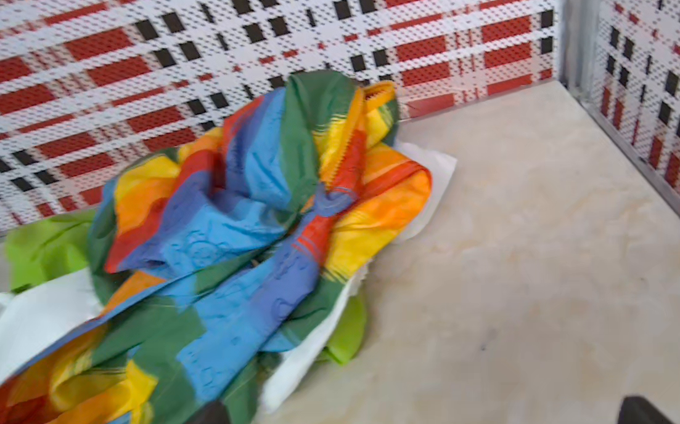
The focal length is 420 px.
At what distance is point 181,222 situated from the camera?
1.069ft

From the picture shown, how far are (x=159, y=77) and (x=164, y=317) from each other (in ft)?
1.134

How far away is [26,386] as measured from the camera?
0.311m

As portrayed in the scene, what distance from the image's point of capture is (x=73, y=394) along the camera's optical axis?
12.91 inches

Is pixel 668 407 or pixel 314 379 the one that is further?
pixel 314 379

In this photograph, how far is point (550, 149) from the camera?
422 millimetres

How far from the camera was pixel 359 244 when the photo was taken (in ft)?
1.018

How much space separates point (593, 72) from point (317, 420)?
1.663ft

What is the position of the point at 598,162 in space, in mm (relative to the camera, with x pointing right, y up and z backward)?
(270, 48, -387)

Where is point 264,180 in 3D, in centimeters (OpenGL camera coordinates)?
(-5.7, 2.5, -36.0)

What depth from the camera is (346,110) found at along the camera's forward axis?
34.4cm

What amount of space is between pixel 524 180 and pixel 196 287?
12.33 inches

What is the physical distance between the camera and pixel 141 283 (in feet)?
1.206

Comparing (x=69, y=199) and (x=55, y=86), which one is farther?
(x=69, y=199)

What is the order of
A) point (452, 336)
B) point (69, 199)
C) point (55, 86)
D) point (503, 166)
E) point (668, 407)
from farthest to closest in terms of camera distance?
1. point (69, 199)
2. point (55, 86)
3. point (503, 166)
4. point (452, 336)
5. point (668, 407)

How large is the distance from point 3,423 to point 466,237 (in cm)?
34.3

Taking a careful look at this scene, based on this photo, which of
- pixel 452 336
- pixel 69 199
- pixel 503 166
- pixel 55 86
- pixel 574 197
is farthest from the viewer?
pixel 69 199

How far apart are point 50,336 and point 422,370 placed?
0.292 meters

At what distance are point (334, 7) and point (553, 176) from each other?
12.55 inches

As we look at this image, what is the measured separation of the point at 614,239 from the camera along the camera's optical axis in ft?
1.074

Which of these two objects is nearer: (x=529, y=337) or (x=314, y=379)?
(x=529, y=337)

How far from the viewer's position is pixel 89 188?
0.674 meters

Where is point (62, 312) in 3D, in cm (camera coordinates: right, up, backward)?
(-21.7, -7.5, -39.6)
